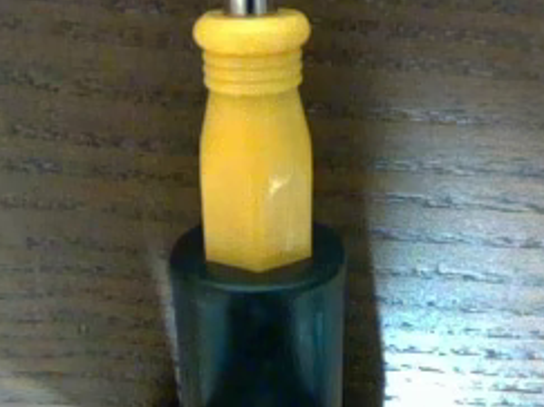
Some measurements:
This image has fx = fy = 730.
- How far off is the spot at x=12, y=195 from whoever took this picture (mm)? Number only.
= 83
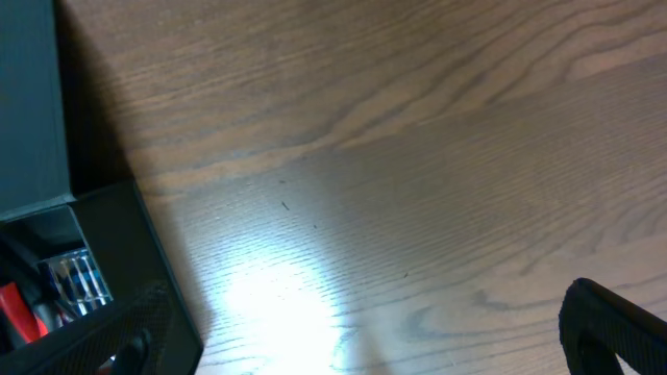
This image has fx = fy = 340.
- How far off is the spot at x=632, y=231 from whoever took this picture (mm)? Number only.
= 349
